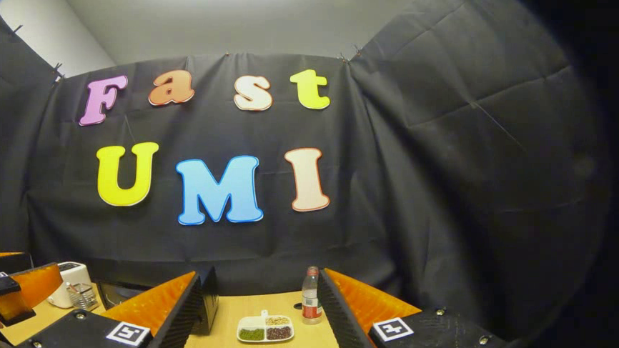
Weighing the bottle @ (311, 296) against point (384, 204) for camera distance, the nearer is the bottle @ (311, 296).
Between point (217, 149) and point (208, 315), the one more in the foreground is point (208, 315).
Seen from the camera, point (245, 334) lies at a depth of 17 inches.
Point (98, 163) has a depth from the camera of 27 inches.
The depth at point (425, 279) is 28 inches.
Measured from the camera, point (344, 14) is 63 inches away.
The real-world distance between point (384, 204) and the bottle @ (311, 296) is approximately 23 inches.
A straight line from point (245, 334) to point (208, 315) would be 4 inches long.
